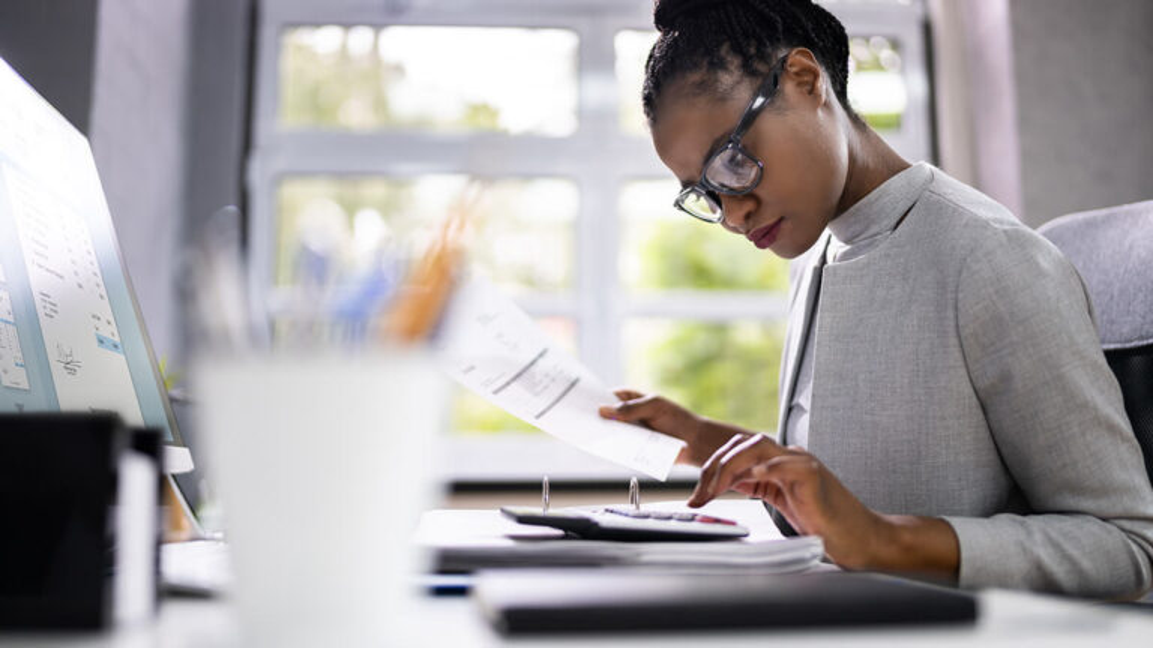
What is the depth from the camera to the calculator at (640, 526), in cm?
59.1
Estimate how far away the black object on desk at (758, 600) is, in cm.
34.1
